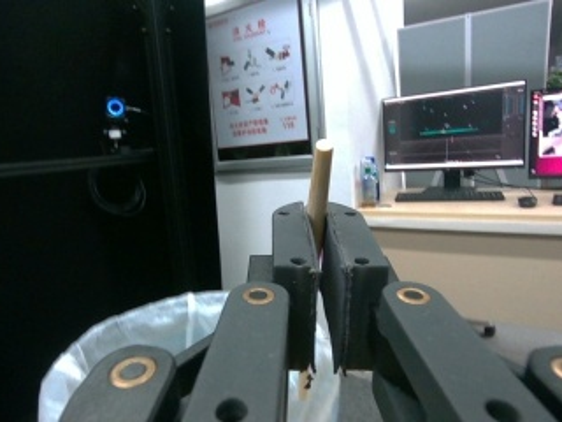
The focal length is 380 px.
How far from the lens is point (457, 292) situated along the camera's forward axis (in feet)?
4.691

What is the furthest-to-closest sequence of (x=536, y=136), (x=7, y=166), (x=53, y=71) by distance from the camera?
(x=536, y=136) → (x=53, y=71) → (x=7, y=166)

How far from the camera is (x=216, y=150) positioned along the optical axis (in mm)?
1854

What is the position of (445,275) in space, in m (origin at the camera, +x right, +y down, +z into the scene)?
(0.621, 0.243, 1.440)

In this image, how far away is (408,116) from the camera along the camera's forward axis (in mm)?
1773

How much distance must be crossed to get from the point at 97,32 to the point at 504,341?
220.9cm

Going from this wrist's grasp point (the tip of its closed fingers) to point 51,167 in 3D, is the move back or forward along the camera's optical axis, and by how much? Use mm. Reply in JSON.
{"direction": "forward", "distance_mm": 1185}

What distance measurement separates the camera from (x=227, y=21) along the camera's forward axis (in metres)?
1.683

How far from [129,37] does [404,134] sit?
1272 millimetres

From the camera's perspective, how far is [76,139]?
1390 millimetres

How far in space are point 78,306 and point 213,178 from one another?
743 mm

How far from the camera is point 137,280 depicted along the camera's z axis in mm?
1650

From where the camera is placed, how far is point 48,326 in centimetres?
134.6

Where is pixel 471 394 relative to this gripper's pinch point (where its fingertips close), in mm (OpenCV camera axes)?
(16, 17, -63)

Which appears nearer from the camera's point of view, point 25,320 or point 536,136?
point 25,320

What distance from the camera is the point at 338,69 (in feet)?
4.956

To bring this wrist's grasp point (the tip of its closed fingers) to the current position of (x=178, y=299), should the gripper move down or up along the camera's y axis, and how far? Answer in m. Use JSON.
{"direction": "down", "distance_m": 0.097}

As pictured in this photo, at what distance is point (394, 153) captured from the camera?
183.9cm

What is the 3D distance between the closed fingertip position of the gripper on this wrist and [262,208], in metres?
1.692

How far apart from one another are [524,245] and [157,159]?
1448 mm

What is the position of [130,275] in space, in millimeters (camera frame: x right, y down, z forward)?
(-637, 272, 1618)

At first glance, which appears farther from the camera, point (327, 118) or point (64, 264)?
point (327, 118)

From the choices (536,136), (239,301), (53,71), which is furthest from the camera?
(536,136)

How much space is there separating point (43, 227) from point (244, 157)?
86.3cm

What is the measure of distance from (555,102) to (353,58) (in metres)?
0.791

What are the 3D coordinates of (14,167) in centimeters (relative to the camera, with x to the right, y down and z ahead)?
(-84.2, -13.6, 120.2)

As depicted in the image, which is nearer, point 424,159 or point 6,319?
point 6,319
